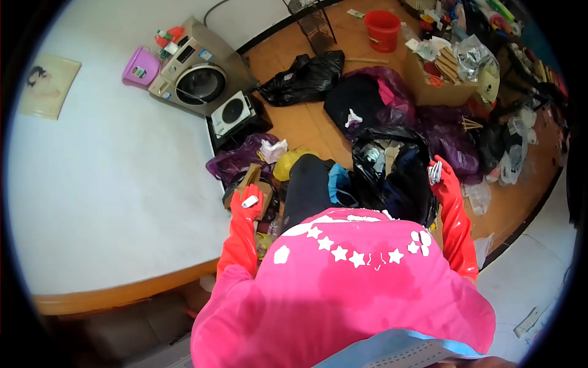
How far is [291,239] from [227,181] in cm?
163.2

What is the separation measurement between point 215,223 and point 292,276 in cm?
137.1

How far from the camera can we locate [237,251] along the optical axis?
1.510 feet

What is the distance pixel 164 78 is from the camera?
3.510ft

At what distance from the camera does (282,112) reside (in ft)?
5.27

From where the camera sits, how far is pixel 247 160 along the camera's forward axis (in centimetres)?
169.1

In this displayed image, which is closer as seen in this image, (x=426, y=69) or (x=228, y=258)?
(x=228, y=258)

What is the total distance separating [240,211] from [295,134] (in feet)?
3.45

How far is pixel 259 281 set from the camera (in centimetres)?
21.8

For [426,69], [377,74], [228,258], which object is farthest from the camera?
[377,74]

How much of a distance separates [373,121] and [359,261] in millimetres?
1183

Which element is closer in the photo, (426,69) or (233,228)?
(233,228)

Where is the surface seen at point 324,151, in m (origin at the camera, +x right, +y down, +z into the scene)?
(0.230, -0.232, 1.452)

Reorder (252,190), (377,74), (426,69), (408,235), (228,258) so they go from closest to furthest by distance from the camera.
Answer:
(408,235), (228,258), (252,190), (426,69), (377,74)

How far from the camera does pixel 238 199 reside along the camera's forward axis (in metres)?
0.65

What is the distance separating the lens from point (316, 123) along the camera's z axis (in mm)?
1456

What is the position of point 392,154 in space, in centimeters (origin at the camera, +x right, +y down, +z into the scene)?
(48.6, -13.3, 85.0)

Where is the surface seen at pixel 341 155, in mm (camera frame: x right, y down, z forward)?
(359, -196, 1431)

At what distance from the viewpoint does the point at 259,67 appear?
5.731 feet

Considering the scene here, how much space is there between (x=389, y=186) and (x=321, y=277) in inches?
26.75

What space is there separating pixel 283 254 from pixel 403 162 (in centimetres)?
71.6

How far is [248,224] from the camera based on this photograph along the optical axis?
576 mm
